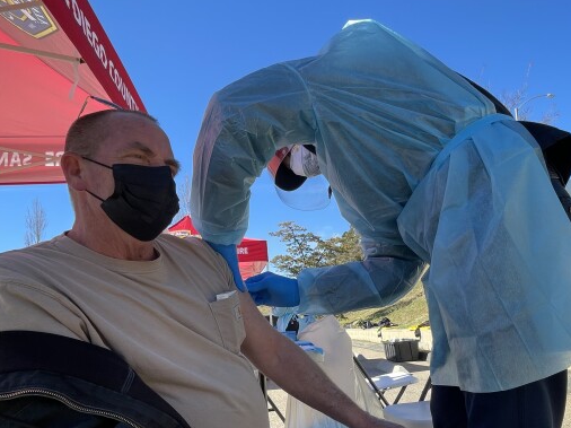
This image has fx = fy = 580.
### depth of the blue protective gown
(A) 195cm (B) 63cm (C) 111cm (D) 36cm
C

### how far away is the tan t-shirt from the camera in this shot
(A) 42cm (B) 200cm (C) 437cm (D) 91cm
D

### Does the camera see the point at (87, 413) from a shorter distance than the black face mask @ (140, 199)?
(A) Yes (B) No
A

